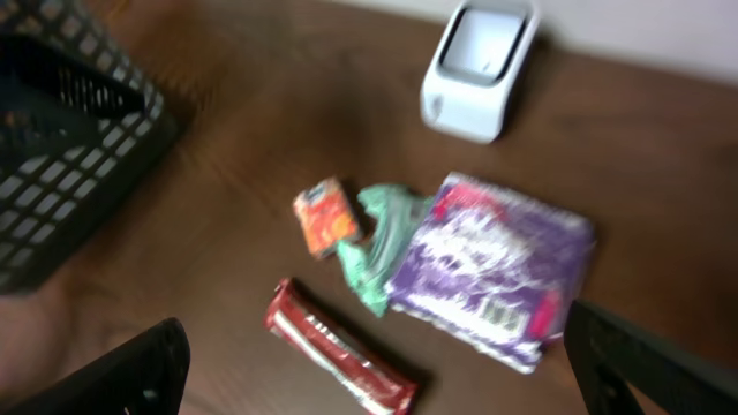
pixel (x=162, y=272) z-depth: 44.8 cm
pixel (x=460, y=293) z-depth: 28.2 cm
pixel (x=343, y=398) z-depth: 32.9 cm
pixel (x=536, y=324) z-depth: 26.3 cm
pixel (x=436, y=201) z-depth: 33.0 cm
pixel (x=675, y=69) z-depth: 38.1 cm
